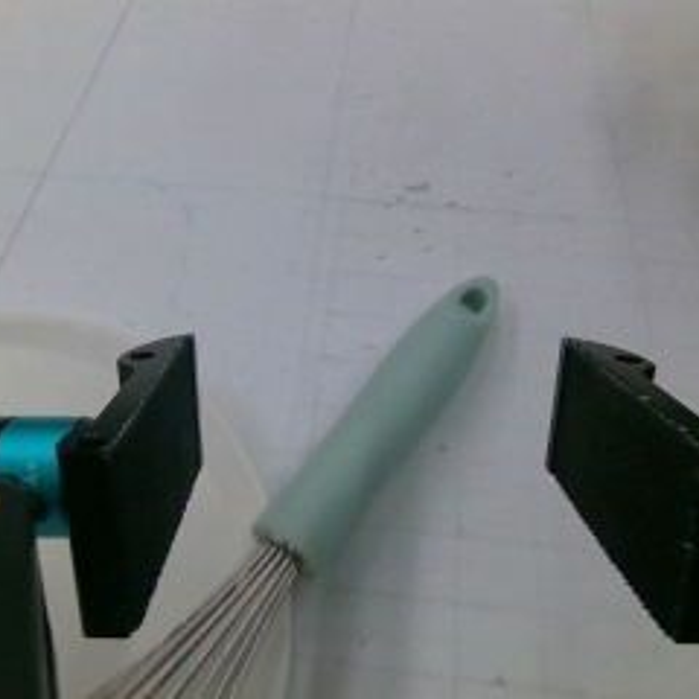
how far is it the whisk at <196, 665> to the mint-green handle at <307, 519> 1.8 inches
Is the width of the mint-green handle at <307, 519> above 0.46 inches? yes
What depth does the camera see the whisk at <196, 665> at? 6.3 inches
